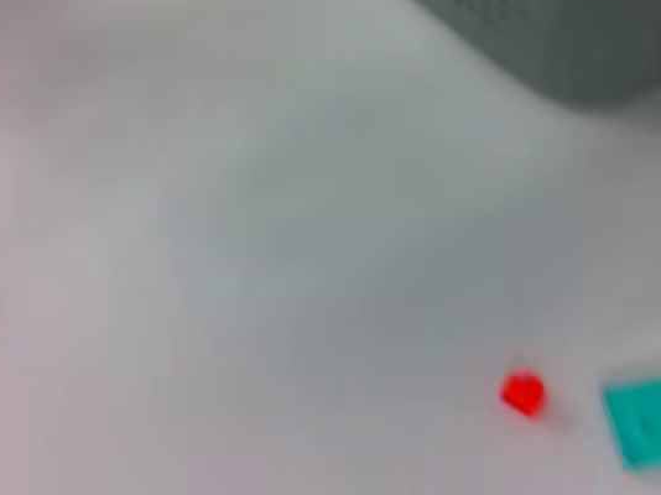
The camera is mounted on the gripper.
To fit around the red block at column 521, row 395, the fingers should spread 1.9 centimetres.
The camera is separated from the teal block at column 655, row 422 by 30.2 centimetres.
